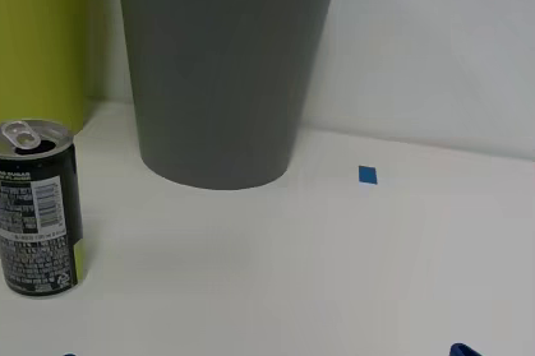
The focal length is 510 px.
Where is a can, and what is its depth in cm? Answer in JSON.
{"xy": [30, 180], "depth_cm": 27.6}
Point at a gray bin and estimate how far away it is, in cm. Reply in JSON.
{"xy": [222, 41], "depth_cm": 38.5}
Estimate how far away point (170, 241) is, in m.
0.39
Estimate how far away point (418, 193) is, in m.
0.51
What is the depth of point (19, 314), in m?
0.31
